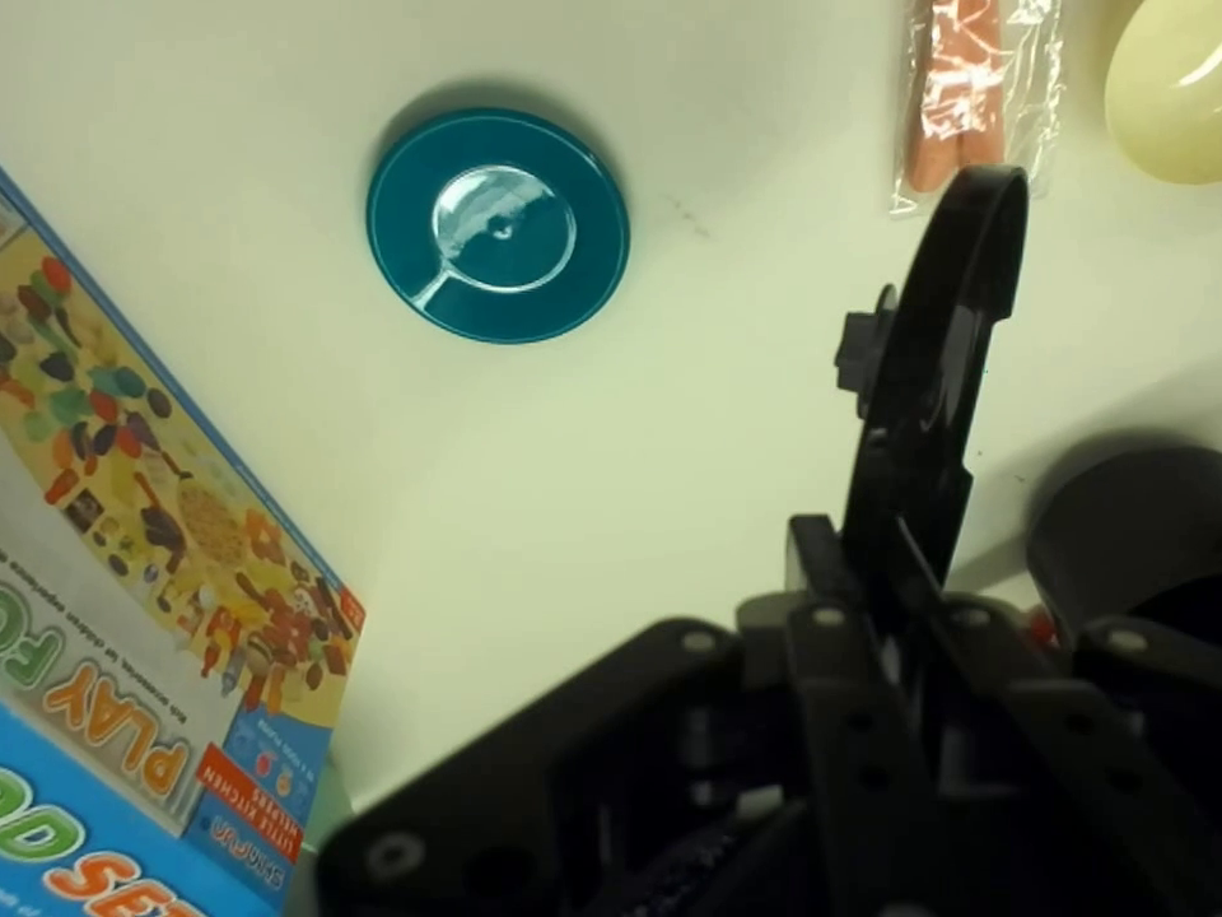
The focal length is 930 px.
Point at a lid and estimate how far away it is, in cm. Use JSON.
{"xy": [497, 220], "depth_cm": 35.6}
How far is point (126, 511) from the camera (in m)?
0.351
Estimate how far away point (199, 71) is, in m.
0.327
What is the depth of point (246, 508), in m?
0.422
